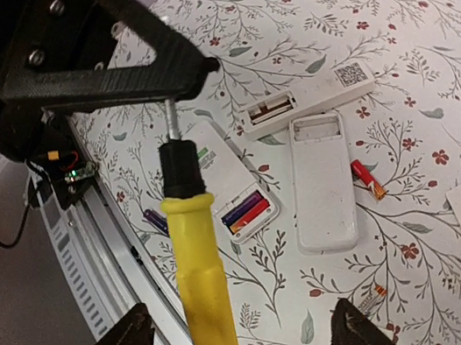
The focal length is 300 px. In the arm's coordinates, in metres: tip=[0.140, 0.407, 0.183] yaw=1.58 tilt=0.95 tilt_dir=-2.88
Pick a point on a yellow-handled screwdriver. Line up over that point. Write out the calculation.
Yellow-handled screwdriver: at (186, 205)
Spot straight below the gripper: (306, 304)
Offset right in the image: about -0.009 m
Offset up in the image: about 0.035 m
Image right, in the arm's axes = (cos(yaw), sin(yaw)) = (cos(1.58), sin(1.58)) = (-0.009, 1.000)
Image up, in the arm's axes = (-sin(yaw), cos(yaw)) = (-1.000, -0.009)
Move = offset right * image right + offset up * image up = -0.009 * (-0.009, 1.000) + 0.035 * (-1.000, -0.009) = (-0.035, -0.009) m
Goal = tip + move = (0.140, 0.407) + (-0.035, -0.009) = (0.105, 0.398) m
Distance to move = sqrt((-0.035)^2 + (-0.009)^2) = 0.036 m
Lined up already (within 0.02 m)? 0.036 >= 0.02, so no
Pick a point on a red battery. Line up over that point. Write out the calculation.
Red battery: at (359, 170)
Spot straight below the gripper: (306, 304)
Offset right in the image: about 0.061 m
Offset up in the image: about 0.113 m
Image right, in the arm's axes = (cos(yaw), sin(yaw)) = (cos(1.58), sin(1.58)) = (-0.009, 1.000)
Image up, in the arm's axes = (-sin(yaw), cos(yaw)) = (-1.000, -0.009)
Move = offset right * image right + offset up * image up = 0.061 * (-0.009, 1.000) + 0.113 * (-1.000, -0.009) = (-0.114, 0.060) m
Goal = tip + move = (0.140, 0.407) + (-0.114, 0.060) = (0.026, 0.467) m
Distance to move = sqrt((-0.114)^2 + 0.060^2) = 0.129 m
Lined up already (within 0.02 m)? 0.129 >= 0.02, so no
